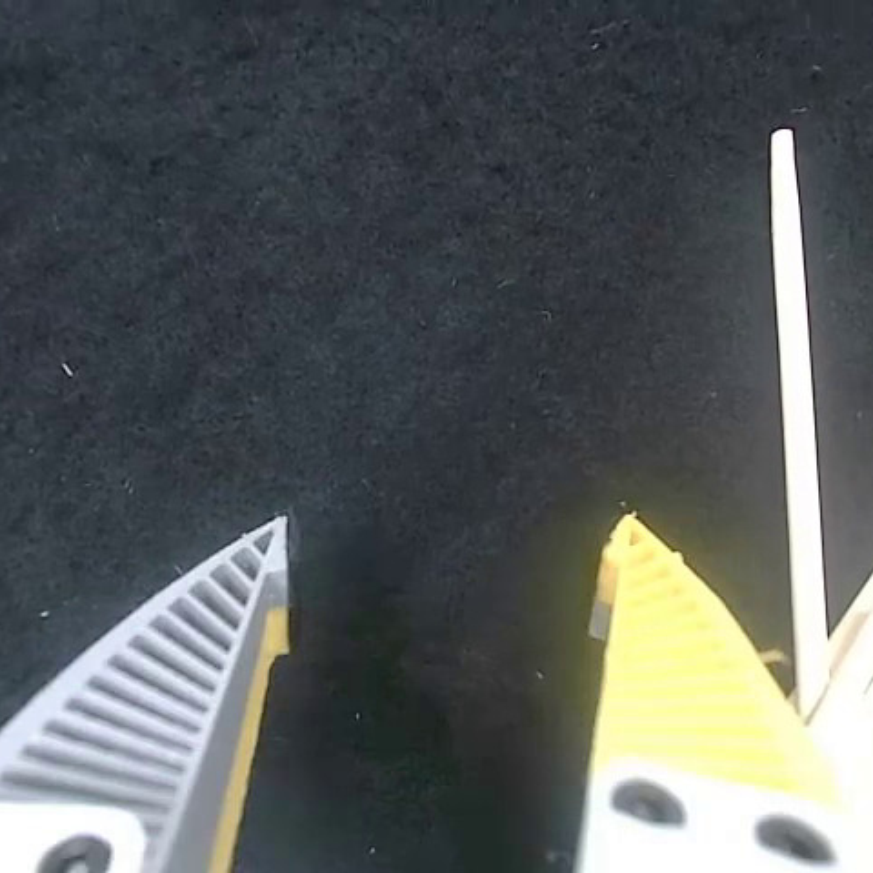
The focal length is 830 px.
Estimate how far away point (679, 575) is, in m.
0.120
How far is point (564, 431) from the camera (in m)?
0.166
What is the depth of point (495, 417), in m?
0.163
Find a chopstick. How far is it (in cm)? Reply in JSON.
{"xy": [797, 401], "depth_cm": 17.7}
